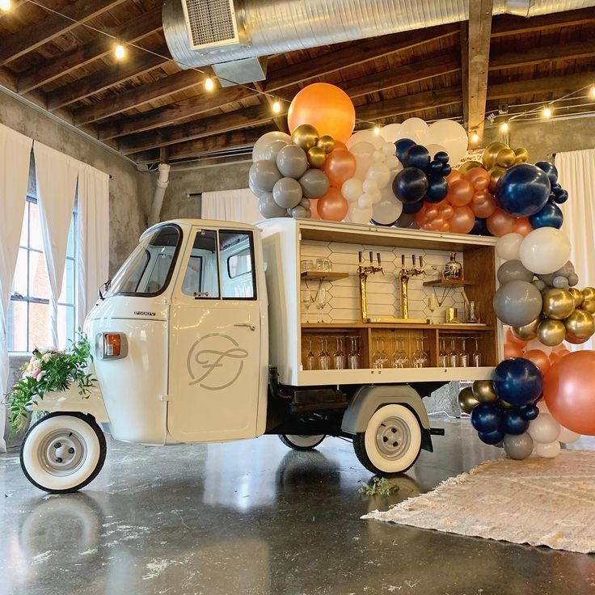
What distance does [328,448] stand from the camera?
5.28m

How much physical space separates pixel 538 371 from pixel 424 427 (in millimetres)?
944

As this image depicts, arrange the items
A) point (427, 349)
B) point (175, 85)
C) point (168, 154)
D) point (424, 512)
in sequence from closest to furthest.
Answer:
point (424, 512), point (427, 349), point (175, 85), point (168, 154)

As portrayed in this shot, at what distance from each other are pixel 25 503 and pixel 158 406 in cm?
103

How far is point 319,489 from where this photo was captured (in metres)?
3.73

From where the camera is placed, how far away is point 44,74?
5930 mm

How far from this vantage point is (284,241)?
3.82 metres

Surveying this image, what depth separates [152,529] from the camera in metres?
2.90

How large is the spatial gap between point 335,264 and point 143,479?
7.07 ft

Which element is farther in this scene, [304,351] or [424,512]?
[304,351]

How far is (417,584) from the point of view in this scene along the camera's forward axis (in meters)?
2.20

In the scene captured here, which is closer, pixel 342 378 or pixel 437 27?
pixel 342 378

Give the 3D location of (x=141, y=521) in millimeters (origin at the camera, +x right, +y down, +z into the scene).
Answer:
(-863, 1233, 3057)

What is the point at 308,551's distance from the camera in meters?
2.57

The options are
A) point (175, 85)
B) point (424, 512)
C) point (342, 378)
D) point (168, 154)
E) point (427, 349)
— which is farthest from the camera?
point (168, 154)

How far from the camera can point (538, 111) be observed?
23.6ft

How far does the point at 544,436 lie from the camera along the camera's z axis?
4.26 metres

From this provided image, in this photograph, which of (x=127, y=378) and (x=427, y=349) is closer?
(x=127, y=378)

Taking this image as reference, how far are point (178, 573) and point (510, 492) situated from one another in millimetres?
2096

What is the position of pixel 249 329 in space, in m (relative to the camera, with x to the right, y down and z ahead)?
(-0.32, 0.21, 3.68)

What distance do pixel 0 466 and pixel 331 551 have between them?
136 inches

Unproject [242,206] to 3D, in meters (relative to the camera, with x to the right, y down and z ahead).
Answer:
(-0.83, -1.38, 8.41)

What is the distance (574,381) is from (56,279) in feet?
18.1
